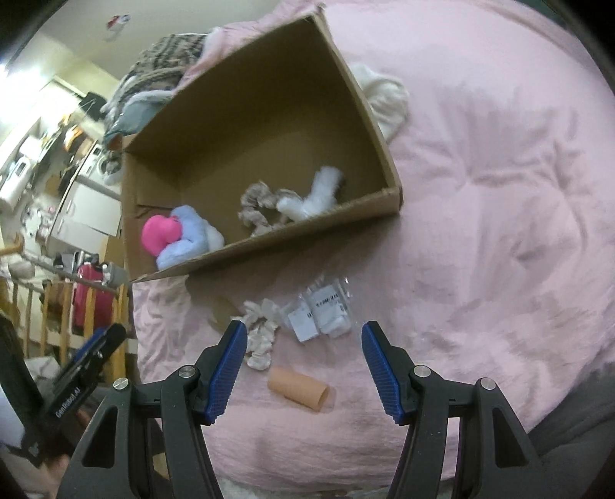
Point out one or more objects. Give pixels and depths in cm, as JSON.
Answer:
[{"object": "cardboard box", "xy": [361, 99], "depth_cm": 11.2}, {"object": "cream scrunchie", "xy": [261, 330], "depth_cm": 20.3}, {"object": "bed cover", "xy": [499, 215], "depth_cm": 13.8}, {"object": "brown scrunchie", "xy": [255, 207], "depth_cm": 25.1}, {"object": "light blue soft toy", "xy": [192, 238], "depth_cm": 23.3}, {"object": "peach tube", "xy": [301, 387], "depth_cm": 16.8}]

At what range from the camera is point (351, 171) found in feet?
0.701

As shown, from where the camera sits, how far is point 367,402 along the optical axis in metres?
0.143

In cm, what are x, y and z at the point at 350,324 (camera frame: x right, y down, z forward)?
(3.4, 4.4, 17.3)

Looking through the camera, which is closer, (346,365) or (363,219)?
(346,365)

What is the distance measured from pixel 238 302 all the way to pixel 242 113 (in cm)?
22.9

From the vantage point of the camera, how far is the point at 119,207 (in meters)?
2.098

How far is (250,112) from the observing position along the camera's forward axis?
244 mm

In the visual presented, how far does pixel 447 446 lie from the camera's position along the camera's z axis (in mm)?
104

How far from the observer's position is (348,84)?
0.406 ft

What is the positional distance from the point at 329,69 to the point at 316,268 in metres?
0.215

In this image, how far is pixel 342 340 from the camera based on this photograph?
175 millimetres

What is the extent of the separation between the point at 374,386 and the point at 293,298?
0.103 m

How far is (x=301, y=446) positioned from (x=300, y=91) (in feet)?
1.163

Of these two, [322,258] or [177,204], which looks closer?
[322,258]

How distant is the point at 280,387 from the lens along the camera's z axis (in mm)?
176

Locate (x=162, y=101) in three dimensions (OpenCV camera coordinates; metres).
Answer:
(-0.455, -0.523, 0.506)

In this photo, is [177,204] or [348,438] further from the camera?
[177,204]
